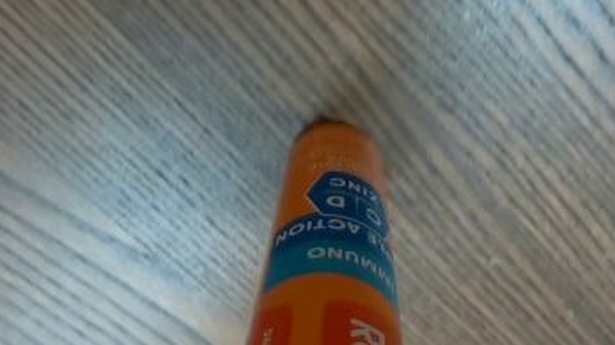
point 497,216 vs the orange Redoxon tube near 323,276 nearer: orange Redoxon tube near 323,276
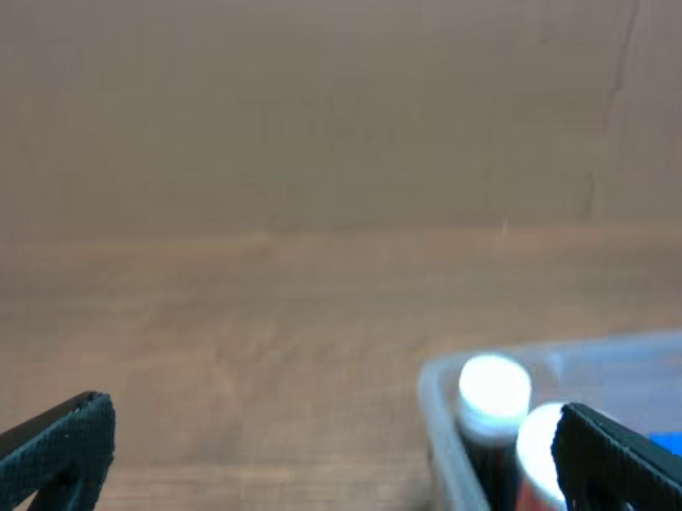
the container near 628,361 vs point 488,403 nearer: point 488,403
